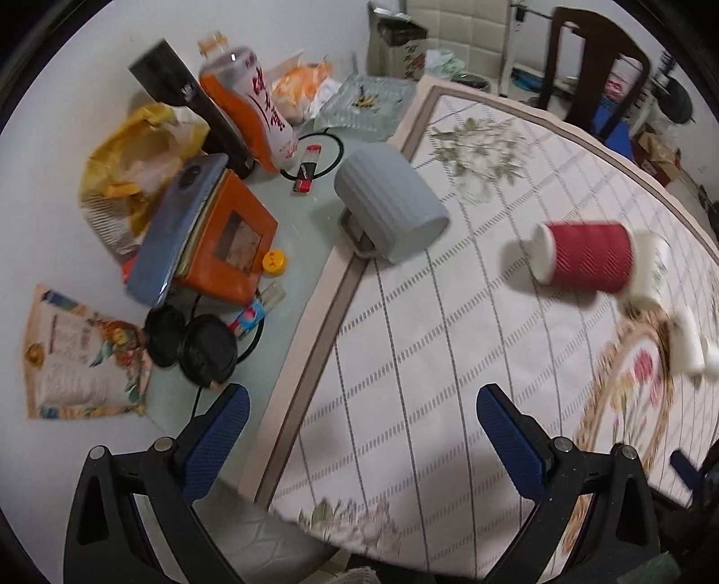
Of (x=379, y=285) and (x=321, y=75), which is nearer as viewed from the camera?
(x=379, y=285)

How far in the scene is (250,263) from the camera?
0.944 ft

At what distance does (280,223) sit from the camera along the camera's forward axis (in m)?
0.331

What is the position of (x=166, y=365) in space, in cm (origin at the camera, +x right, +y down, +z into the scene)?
(-26.5, 8.4, 29.9)

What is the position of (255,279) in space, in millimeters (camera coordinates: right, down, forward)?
(-124, -28, 303)

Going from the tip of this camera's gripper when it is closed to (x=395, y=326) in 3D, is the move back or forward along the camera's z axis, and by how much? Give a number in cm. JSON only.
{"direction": "forward", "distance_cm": 14.6}

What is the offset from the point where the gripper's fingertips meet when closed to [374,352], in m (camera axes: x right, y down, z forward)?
(0.012, 0.015, 0.144)

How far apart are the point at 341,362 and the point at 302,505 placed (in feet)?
0.580

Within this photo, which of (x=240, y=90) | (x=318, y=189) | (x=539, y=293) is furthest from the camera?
(x=318, y=189)

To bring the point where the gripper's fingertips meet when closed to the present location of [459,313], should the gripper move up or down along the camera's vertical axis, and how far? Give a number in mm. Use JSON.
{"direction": "up", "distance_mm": 24}

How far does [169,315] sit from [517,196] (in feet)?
1.578

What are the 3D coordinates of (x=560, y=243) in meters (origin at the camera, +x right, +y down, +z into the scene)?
(0.189, -0.057, 0.209)

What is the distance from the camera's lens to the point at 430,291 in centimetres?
28.0

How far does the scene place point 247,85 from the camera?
0.659ft

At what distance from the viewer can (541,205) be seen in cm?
28.1

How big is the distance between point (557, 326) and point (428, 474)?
8.26 inches

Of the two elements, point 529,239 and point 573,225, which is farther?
point 529,239

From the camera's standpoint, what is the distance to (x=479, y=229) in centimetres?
28.7

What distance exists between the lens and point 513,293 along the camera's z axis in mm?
265

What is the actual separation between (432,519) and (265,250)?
0.365m

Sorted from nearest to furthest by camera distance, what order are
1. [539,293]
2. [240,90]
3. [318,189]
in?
[240,90]
[539,293]
[318,189]

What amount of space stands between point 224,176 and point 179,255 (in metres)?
0.084

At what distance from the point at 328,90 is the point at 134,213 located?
340mm

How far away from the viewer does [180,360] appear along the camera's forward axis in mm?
286

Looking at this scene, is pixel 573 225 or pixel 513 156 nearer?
pixel 573 225

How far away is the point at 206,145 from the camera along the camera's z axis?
0.260m

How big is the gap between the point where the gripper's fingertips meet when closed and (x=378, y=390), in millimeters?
145
